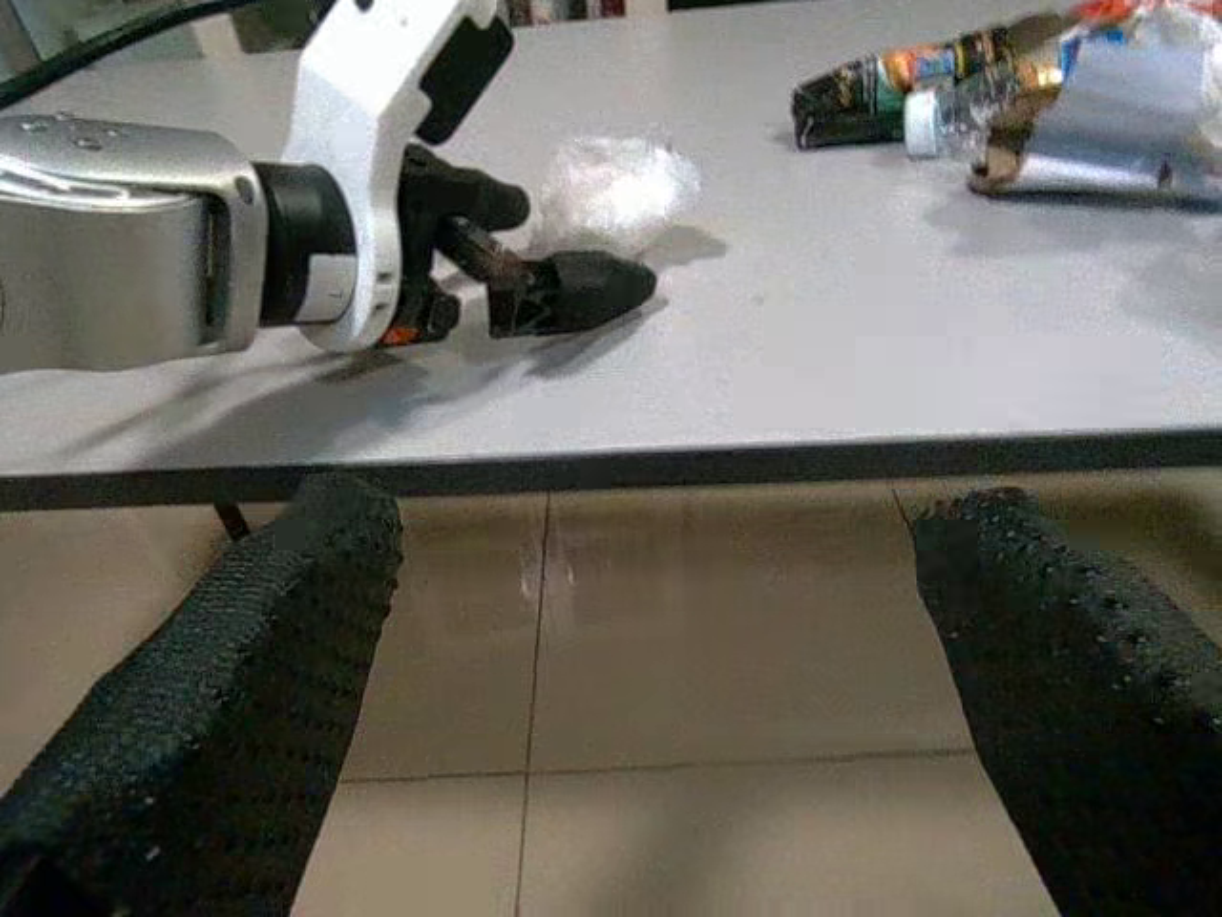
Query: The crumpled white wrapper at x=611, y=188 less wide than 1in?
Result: No.
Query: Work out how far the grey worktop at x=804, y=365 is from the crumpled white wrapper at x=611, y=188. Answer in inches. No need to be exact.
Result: 4in.
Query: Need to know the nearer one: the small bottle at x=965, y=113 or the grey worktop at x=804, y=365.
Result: The grey worktop.
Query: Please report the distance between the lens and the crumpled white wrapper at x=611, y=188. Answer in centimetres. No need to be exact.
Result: 29cm.
